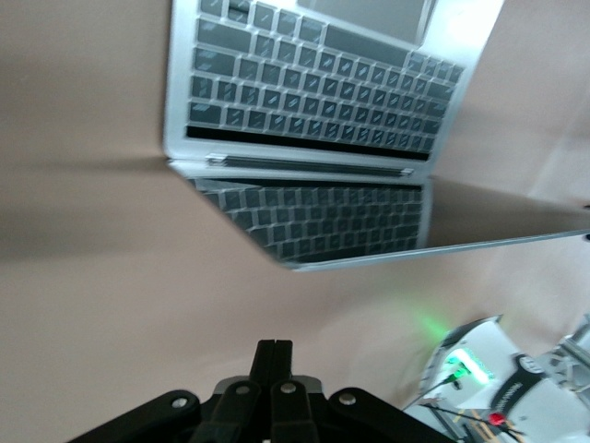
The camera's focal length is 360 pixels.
| camera depth of the surface at (x=280, y=135) (centimeters) | 31.7 |
| greater camera distance (the surface at (x=14, y=189), the surface at (x=407, y=75)) | surface at (x=407, y=75) |
| lens-to-surface at (x=246, y=294) distance (centimeters) | 40.1 |
